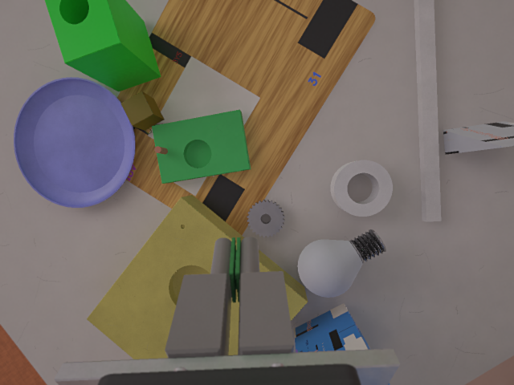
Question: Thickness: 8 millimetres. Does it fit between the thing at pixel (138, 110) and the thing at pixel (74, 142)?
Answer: No

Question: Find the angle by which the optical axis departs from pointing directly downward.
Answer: 6 degrees

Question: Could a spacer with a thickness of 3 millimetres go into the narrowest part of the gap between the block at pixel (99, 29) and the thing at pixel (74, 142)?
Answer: Yes

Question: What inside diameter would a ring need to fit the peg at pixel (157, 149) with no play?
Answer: 7 millimetres

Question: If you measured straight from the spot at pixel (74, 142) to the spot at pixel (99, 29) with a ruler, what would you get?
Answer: 142 millimetres

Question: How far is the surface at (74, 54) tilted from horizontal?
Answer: 1 degree

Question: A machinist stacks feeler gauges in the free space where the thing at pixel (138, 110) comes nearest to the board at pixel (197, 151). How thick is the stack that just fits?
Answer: 4 millimetres

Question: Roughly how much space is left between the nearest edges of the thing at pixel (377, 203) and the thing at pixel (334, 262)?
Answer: 14 millimetres

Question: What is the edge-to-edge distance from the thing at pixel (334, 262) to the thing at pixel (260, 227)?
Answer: 31 millimetres

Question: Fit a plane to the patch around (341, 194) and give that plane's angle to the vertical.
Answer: 90 degrees

